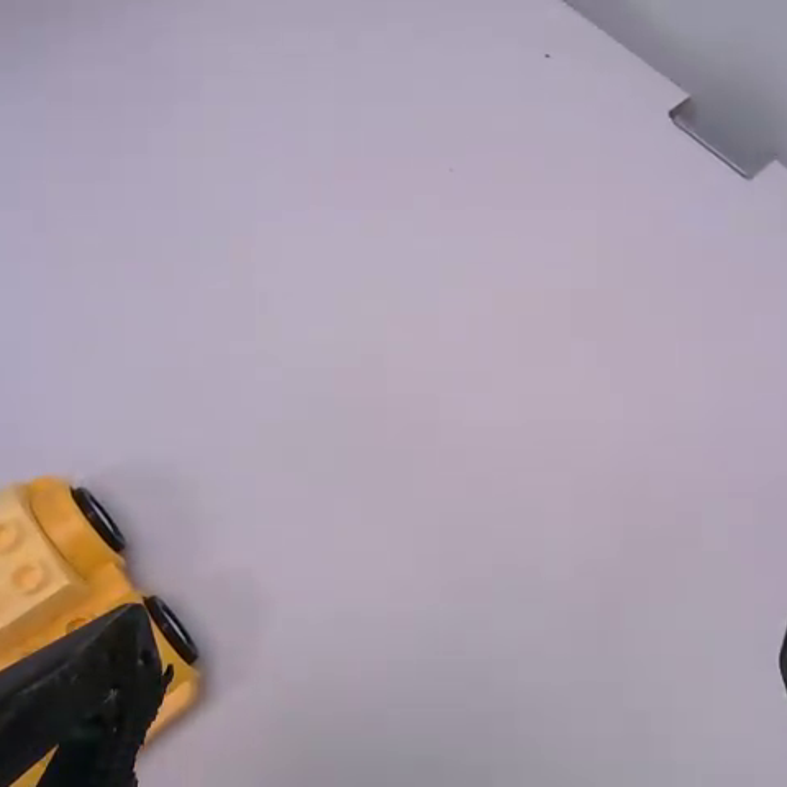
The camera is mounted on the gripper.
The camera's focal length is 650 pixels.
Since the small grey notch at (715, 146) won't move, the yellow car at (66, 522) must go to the right in the image to meet it.
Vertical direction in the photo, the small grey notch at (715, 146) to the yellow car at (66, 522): down.
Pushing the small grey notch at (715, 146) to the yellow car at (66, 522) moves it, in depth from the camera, closer
